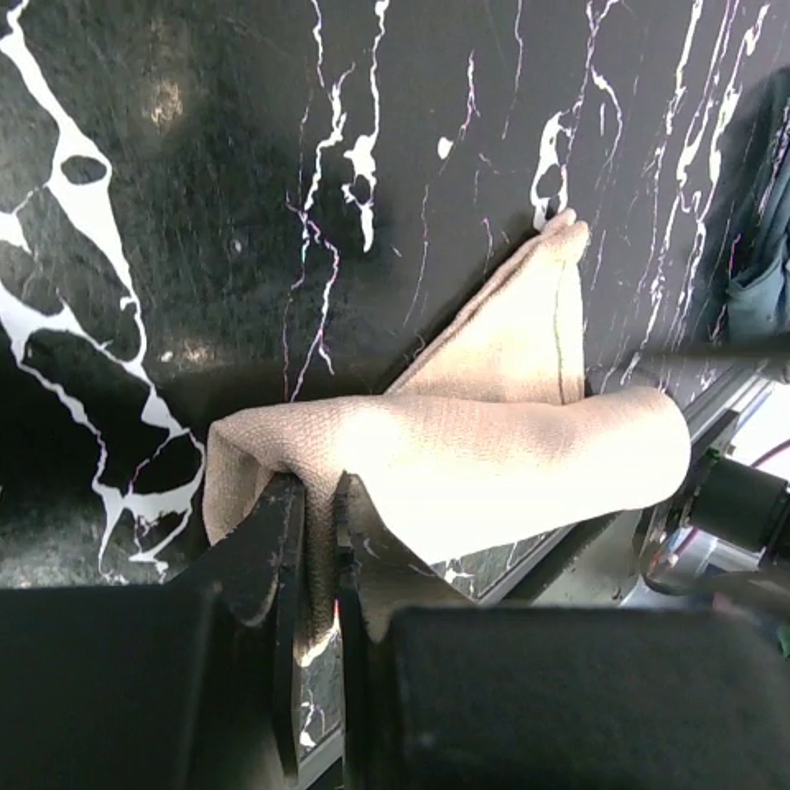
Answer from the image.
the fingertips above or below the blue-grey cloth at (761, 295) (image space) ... below
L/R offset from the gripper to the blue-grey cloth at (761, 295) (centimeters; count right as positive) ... 28.0
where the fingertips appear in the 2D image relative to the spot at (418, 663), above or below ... above
